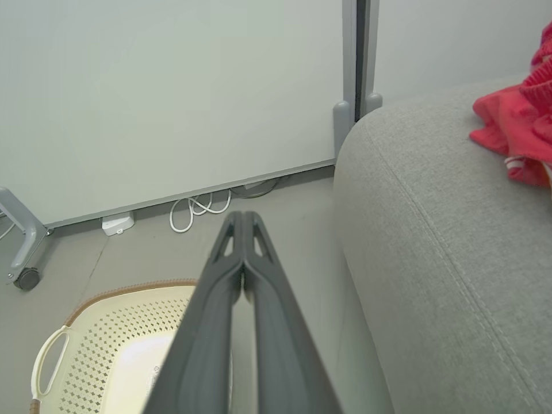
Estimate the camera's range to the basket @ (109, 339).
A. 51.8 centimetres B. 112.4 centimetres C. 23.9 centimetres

A. 51.8 centimetres

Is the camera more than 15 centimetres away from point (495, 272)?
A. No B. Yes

B. Yes

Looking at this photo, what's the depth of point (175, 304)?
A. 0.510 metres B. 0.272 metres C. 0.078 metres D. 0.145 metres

A. 0.510 metres

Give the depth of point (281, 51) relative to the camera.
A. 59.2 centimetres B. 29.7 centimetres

A. 59.2 centimetres

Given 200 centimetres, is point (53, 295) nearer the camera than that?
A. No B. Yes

B. Yes

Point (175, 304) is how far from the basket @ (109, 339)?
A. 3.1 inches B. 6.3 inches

B. 6.3 inches

